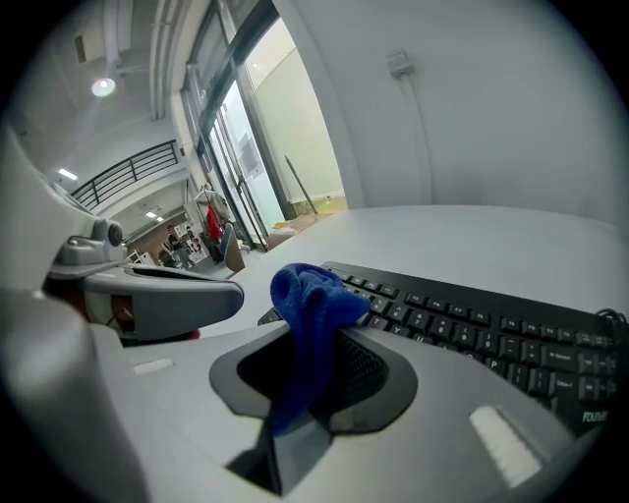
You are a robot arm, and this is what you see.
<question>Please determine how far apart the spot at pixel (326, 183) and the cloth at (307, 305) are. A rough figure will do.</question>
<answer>1235 mm</answer>
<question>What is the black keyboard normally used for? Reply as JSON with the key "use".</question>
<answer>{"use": "typing text and commands into a computer"}</answer>
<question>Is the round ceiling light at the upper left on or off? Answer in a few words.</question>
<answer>Switched on</answer>
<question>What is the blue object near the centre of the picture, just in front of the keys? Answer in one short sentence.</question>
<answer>It is a crumpled blue piece of cloth.</answer>
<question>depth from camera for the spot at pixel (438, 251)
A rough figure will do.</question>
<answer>191 mm</answer>
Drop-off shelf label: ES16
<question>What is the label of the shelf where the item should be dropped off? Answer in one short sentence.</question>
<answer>The drop-off shelf label is ES16.</answer>
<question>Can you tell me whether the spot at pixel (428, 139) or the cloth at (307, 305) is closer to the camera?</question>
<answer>the cloth at (307, 305)</answer>
